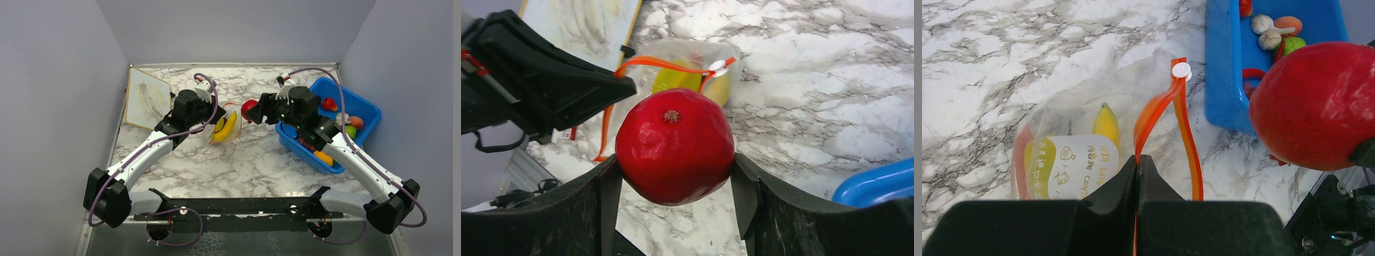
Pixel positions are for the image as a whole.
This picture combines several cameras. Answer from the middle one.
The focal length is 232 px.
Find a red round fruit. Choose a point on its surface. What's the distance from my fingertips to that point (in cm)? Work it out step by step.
Where the fingertips would meet: at (678, 158), depth ≈ 14.9 cm
Red round fruit: at (675, 144), depth ≈ 11.1 cm
Forward = object depth − fingertip depth = 11.1 − 14.9 = -3.8 cm
Right of the fingertips ≈ 0.0 cm
Down from the fingertips ≈ -1.1 cm
Total distance = √(forward² + right² + down²) = √((-3.8)² + 0.0² + (-1.1)²) = 4.0 cm
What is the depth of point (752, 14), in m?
0.424
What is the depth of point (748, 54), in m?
0.413
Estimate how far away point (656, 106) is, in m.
0.120
